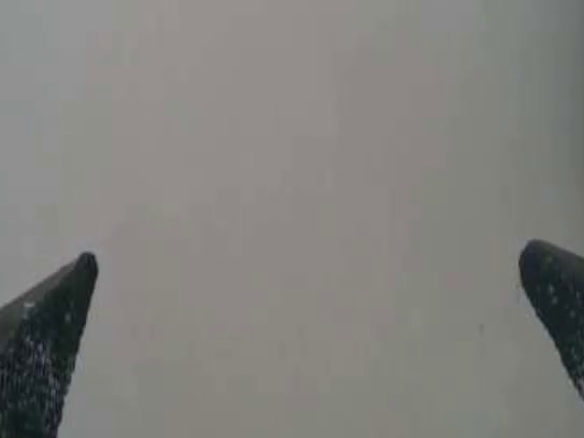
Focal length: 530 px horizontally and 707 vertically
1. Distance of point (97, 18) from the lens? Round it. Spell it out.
Fifty centimetres
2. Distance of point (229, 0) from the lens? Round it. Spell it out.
Forty-seven centimetres
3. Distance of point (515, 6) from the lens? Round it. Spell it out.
Forty-four centimetres
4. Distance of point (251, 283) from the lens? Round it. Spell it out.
Fifty-five centimetres
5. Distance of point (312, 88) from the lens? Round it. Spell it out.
Forty-eight centimetres
